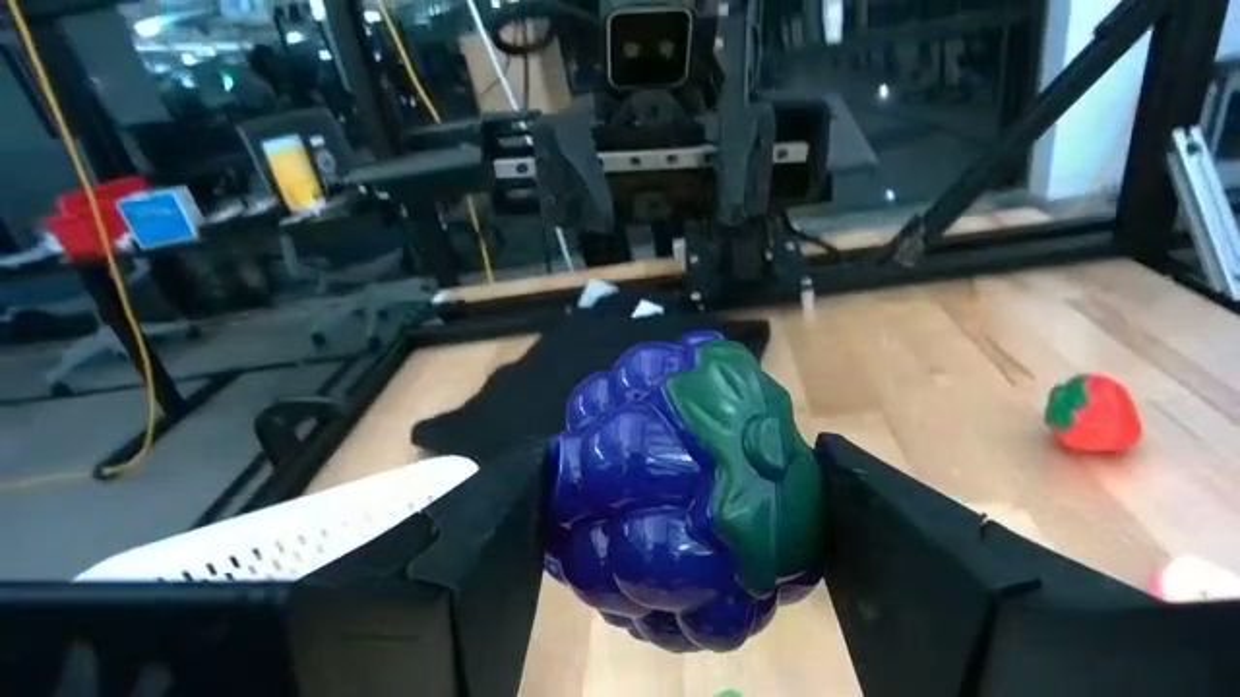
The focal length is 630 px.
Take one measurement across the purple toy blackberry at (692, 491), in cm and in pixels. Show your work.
Physical size ~ 3.9 cm
Endpoints: (551, 491), (822, 491)
Size in pixels = 822 - 551 = 271 px
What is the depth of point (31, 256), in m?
2.015
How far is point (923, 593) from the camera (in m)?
0.071
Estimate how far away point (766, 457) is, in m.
0.083
